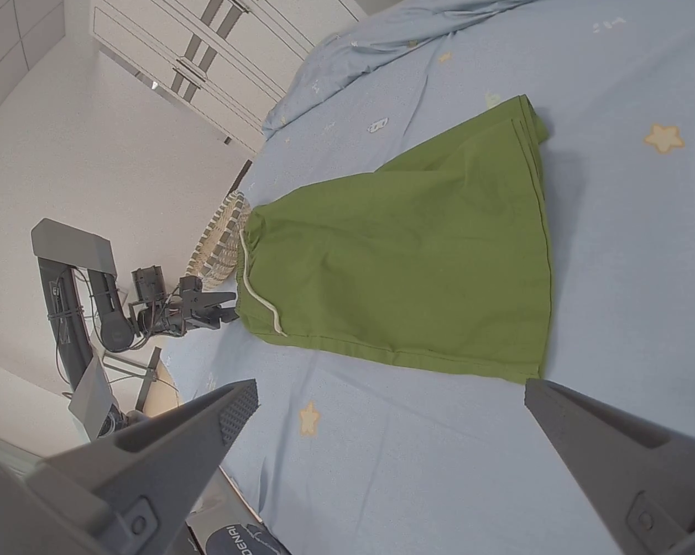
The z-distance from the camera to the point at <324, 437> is 27.9 cm.
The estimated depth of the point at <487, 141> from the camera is 18.7 cm.
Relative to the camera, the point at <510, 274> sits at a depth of 20.3 cm.
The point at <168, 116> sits 281.7 cm from the camera.
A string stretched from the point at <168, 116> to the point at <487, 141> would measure 388.5 cm.
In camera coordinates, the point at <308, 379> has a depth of 33.3 cm.
